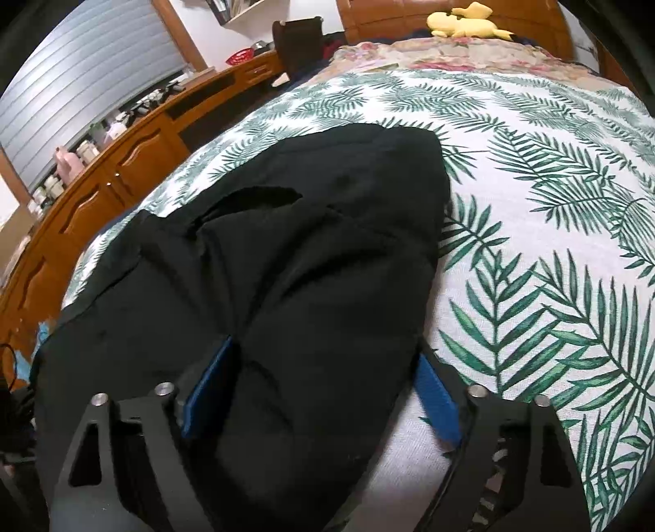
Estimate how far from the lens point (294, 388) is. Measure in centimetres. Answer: 9
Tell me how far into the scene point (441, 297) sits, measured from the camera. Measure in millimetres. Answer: 125
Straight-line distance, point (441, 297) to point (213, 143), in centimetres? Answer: 68
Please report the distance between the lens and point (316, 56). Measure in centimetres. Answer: 100
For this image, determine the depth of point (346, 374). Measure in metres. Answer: 0.09
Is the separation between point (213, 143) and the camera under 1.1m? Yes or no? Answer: Yes.
